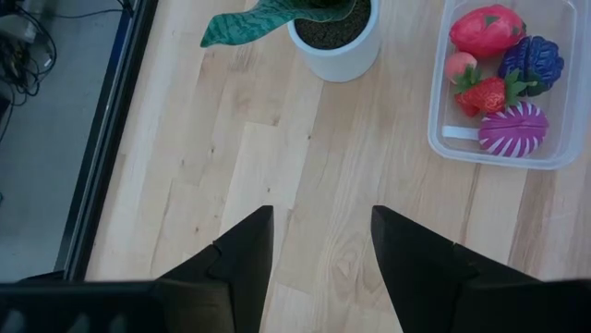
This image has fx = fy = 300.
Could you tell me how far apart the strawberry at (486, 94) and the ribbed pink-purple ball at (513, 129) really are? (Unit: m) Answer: Around 0.041m.
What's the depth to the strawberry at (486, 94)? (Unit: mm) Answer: I'd say 278mm.
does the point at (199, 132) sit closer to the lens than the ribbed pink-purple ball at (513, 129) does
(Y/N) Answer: N
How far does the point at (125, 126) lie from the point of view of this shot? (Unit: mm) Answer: It's about 467mm away.
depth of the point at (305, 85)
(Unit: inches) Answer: Looks like 15.2in.
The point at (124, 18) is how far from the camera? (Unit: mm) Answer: It's 1682mm away.
